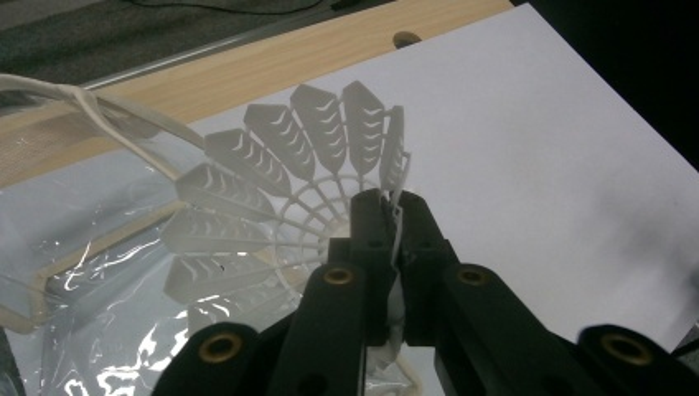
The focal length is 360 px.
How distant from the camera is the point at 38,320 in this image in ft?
0.871

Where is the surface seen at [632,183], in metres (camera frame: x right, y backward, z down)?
(0.390, -0.490, -0.020)

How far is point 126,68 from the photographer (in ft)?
3.850

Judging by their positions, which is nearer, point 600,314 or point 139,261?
point 139,261

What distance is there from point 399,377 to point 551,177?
32.1 cm

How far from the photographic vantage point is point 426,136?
0.457 metres

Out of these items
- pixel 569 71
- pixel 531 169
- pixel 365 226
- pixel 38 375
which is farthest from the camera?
pixel 569 71

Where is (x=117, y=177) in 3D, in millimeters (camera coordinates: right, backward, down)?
(-236, -361, -21)

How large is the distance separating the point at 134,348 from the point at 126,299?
4.4 cm

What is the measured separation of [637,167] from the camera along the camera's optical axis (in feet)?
1.649

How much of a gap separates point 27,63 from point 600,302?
1579 mm

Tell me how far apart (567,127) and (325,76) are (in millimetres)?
352

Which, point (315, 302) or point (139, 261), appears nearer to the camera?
point (315, 302)

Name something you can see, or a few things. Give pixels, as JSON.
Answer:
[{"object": "white plastic shuttlecock", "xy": [272, 198]}]

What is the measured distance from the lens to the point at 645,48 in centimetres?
61.4

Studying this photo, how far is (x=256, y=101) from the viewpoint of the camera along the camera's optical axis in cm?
42.9

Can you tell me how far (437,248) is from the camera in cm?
8.1

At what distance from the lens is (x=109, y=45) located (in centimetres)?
119.4
